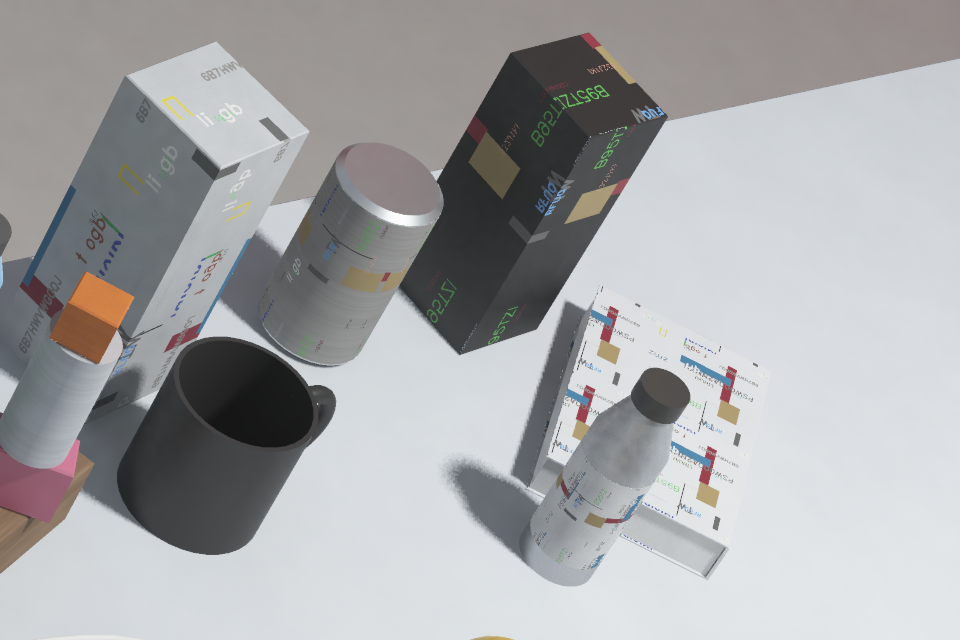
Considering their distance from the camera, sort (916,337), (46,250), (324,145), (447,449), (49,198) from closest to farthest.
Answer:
1. (46,250)
2. (447,449)
3. (916,337)
4. (49,198)
5. (324,145)

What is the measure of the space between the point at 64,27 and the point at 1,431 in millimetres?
1677

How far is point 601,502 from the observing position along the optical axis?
2.216m

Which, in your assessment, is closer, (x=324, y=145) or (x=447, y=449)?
(x=447, y=449)

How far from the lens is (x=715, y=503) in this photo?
7.617 feet

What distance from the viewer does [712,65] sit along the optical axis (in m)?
4.073

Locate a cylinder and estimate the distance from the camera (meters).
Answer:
(53,401), 1.988 meters

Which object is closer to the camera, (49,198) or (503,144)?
(503,144)

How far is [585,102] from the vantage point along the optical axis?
227.9 centimetres

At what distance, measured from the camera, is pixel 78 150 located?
139.40 inches

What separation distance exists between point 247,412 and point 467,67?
68.11 inches

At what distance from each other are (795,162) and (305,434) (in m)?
0.624

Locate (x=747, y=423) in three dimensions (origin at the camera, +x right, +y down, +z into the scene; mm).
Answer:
(159, 61, 2389)

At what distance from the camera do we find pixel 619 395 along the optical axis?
7.726 feet

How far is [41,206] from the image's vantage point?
3.465 meters

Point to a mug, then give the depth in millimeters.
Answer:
(220, 444), 2098 millimeters

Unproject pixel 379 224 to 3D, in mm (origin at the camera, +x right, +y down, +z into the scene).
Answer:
(-56, -53, 2229)

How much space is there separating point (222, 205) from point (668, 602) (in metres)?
0.376

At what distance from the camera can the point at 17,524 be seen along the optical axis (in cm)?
203.9
